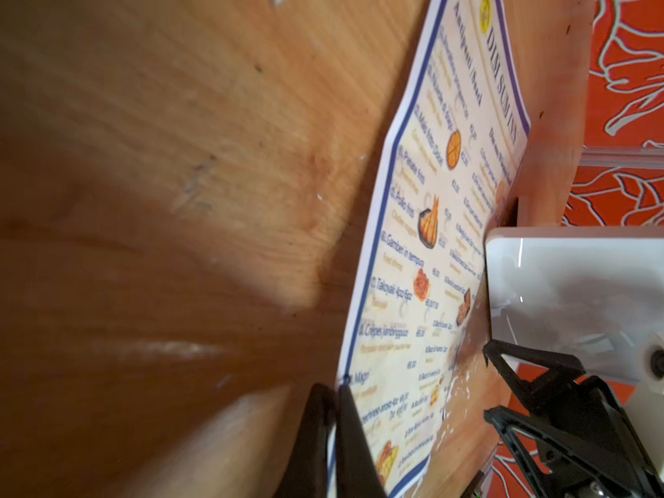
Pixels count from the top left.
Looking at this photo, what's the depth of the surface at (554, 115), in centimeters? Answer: 35 cm
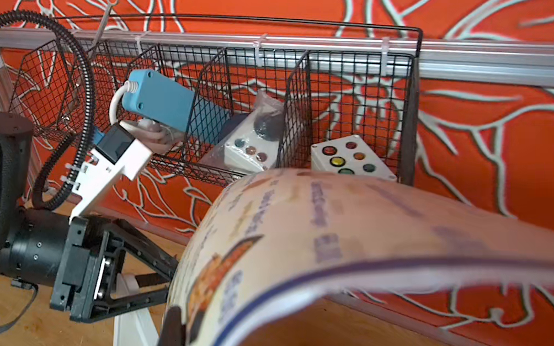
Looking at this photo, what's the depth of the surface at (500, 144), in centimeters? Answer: 48 cm
